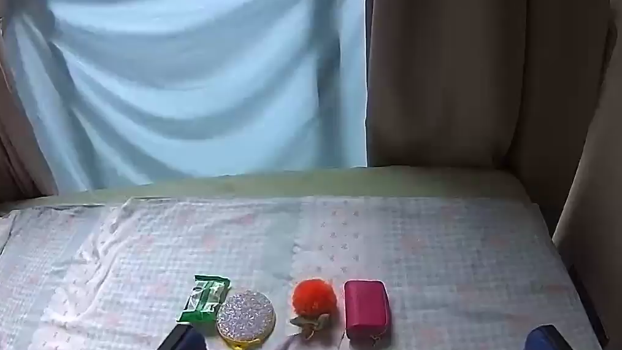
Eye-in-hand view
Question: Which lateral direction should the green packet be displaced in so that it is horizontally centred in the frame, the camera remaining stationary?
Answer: right

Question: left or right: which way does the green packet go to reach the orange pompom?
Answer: right

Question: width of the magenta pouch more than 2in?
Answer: yes

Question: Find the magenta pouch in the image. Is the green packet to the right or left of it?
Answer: left

